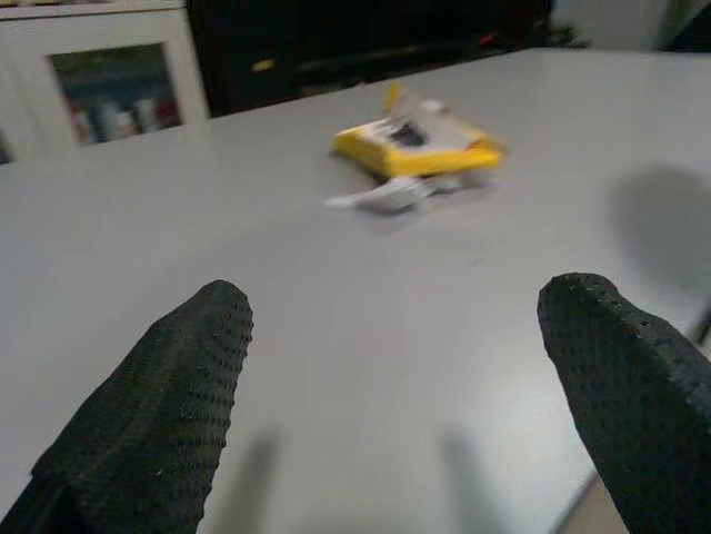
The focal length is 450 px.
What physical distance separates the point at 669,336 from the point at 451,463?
0.396 feet

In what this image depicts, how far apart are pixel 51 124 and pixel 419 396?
3.233ft

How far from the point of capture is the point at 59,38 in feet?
2.759

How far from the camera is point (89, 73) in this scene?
0.914 metres

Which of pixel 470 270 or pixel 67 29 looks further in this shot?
pixel 67 29

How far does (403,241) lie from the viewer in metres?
0.315

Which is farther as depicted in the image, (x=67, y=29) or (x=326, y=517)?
(x=67, y=29)

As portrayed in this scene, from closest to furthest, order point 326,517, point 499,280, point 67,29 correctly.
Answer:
point 326,517 < point 499,280 < point 67,29

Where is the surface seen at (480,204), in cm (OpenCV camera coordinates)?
(9.7, -5.0, 36.6)

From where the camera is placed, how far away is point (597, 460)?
0.254 feet

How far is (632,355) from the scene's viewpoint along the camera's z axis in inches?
2.69

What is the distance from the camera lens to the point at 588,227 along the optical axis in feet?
1.055

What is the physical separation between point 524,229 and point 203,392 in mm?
293

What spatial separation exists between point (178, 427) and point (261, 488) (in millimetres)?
115

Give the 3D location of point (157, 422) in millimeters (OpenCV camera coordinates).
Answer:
(-27, 21, 60)

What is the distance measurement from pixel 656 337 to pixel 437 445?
12.5 centimetres

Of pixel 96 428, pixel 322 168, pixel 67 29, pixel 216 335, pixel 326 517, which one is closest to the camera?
pixel 96 428

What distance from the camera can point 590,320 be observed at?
3.15 inches

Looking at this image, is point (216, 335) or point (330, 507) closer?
point (216, 335)

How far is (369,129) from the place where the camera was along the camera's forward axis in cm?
50.3

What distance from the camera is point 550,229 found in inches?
12.70

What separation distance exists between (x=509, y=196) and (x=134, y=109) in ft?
3.087

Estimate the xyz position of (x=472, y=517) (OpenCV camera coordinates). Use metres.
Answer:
(0.038, 0.085, 0.152)
